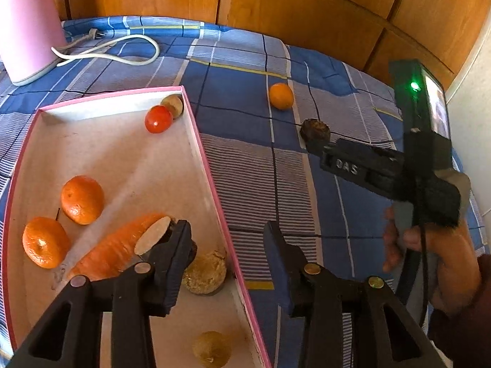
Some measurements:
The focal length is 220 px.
Looking at a transparency of this image from its reverse side, is the small red fruit seen at (159, 118) to the left or right?
Answer:
Right
Should a centred tool travel towards or away from the right side of the frame to grab the carrot?
Answer:
Away from
Does the small red fruit seen at (159, 118) fail to be farther from the lens than the carrot?
Answer:
No
If objects were handed over in order from the top of the image to the bottom, which of the carrot or the small red fruit seen at (159, 118) would be handed over first?
Answer:
The small red fruit
